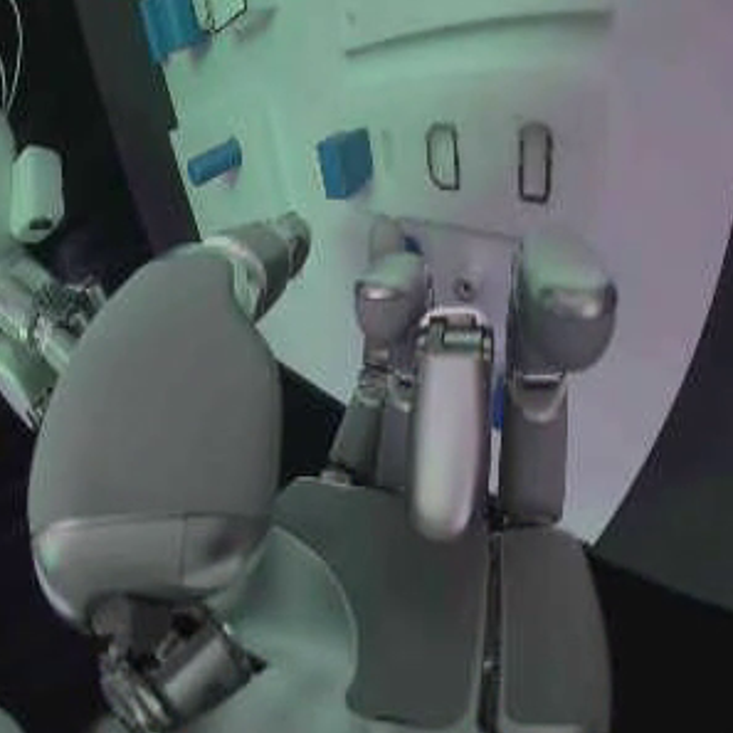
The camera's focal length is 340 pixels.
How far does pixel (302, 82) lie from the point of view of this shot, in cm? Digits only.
15.7
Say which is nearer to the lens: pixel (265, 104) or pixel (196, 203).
pixel (265, 104)
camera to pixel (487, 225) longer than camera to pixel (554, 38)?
Yep
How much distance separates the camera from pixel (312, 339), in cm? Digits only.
27.4
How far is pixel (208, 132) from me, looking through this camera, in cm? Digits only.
23.3
